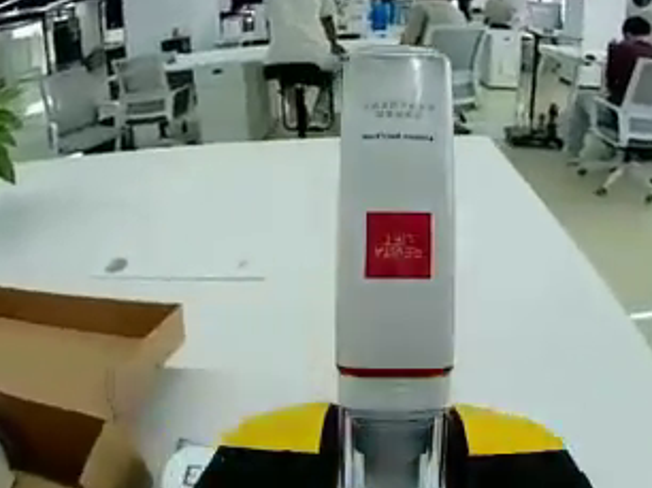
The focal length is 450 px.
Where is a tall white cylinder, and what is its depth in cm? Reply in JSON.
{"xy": [397, 263], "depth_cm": 10.3}
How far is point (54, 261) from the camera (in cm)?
60.3
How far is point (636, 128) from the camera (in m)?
2.419
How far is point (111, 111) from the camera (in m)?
2.915
